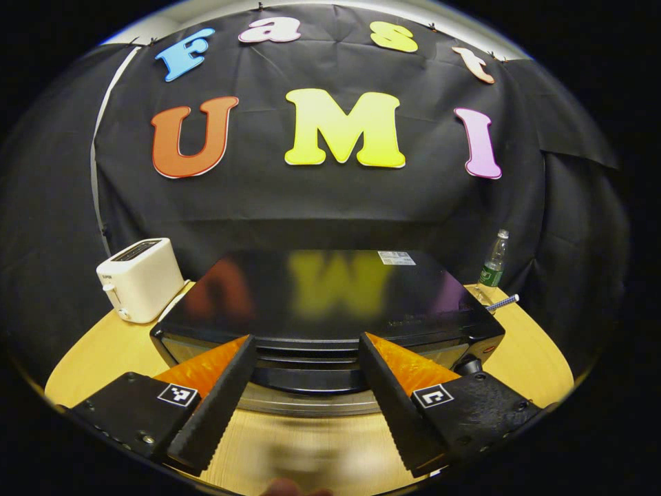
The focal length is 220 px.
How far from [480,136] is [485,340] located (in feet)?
2.33

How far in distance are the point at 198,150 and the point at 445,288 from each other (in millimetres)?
679

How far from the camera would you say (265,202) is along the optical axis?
54.5 centimetres

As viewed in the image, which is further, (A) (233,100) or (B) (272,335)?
(A) (233,100)

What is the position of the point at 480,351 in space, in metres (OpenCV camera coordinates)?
(0.140, 0.105, 0.144)

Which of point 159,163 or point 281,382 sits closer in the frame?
point 281,382

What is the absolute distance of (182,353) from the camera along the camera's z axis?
0.13 meters

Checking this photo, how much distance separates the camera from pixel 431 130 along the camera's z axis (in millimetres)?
512

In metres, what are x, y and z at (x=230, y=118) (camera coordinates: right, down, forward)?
(-0.275, -0.425, 0.474)

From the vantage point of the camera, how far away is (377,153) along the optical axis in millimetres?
533

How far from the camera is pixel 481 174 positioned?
535 mm

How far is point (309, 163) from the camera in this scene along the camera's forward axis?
529 mm

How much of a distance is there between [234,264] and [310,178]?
0.37 m

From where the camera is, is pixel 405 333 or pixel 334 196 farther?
pixel 334 196

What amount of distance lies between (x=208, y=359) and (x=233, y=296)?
0.322 ft

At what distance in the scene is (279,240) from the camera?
574 mm

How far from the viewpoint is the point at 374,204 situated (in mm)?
564
